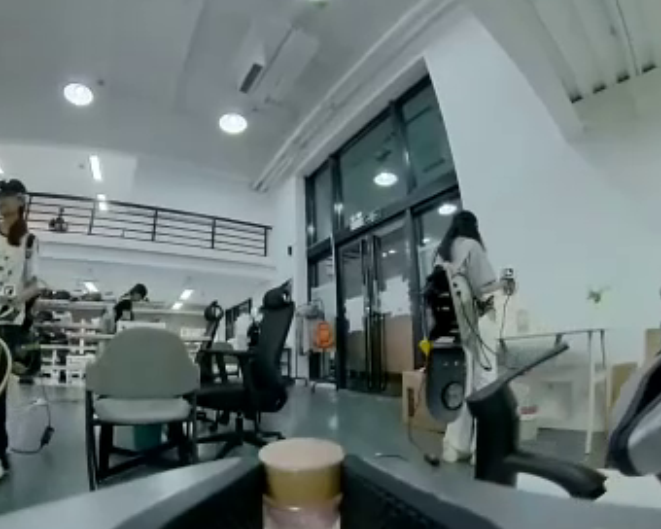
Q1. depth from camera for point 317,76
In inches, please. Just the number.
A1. 199.5

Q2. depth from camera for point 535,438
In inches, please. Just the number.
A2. 66.1

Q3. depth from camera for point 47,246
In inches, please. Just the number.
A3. 151.3

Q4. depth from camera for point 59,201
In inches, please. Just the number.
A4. 176.6

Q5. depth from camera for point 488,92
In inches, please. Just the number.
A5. 116.5

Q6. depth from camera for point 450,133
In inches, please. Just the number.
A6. 132.2

